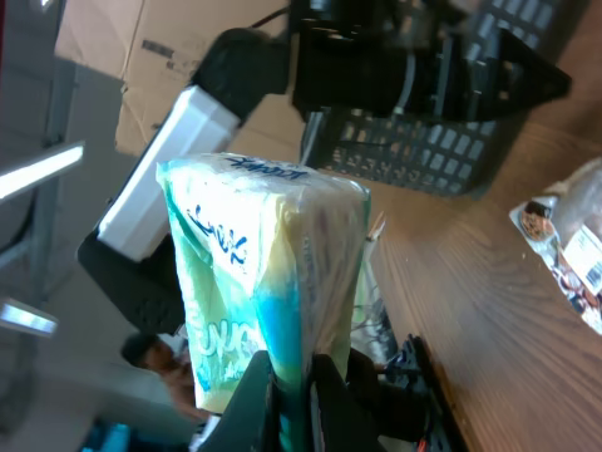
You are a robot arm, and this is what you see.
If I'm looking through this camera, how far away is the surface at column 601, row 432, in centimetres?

From the lens, the surface at column 601, row 432 is about 31.4cm away.

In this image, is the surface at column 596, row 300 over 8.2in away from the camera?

yes

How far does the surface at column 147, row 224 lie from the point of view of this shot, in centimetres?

In camera coordinates, the surface at column 147, row 224 has a depth of 39.7cm.

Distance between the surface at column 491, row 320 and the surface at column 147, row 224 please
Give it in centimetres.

From the surface at column 491, row 320 to the surface at column 147, row 224 it is 40.7cm.

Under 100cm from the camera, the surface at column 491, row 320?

yes

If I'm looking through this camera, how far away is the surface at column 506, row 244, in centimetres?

From the viewpoint of this photo, the surface at column 506, row 244 is 50.7cm away.

